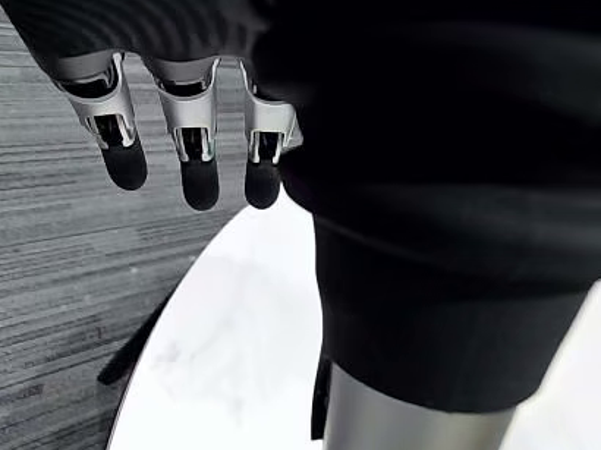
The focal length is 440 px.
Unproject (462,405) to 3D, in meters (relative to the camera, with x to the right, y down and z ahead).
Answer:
(0.023, 0.026, 0.062)

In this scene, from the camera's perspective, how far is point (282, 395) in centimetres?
27.4

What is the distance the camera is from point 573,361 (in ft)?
1.52

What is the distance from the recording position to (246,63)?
8.3cm

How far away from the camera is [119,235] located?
70.6cm

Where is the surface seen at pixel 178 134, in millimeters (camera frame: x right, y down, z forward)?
(-50, -36, 180)

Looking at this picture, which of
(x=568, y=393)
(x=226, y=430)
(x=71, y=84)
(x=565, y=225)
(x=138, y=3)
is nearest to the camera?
(x=565, y=225)

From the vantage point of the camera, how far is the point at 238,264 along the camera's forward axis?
29.9 centimetres

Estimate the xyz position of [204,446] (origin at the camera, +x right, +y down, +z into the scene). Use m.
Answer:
(-0.054, 0.124, 0.237)

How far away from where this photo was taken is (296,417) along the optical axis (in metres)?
0.27

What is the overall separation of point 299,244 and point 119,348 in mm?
437

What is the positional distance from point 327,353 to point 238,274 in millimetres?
224

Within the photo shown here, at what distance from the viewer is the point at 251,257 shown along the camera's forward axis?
307mm

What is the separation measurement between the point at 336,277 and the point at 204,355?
0.21 metres

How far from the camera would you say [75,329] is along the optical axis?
0.62 metres

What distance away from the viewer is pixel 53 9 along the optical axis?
3.20 inches

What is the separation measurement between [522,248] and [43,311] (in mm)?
693

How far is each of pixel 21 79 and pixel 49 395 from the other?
520 mm

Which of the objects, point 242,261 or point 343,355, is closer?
point 343,355

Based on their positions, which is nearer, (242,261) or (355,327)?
(355,327)

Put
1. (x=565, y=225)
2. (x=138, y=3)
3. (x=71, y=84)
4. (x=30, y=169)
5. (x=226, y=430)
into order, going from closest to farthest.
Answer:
(x=565, y=225) → (x=138, y=3) → (x=71, y=84) → (x=226, y=430) → (x=30, y=169)

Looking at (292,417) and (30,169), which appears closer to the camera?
(292,417)

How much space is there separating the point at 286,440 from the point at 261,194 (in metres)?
0.16
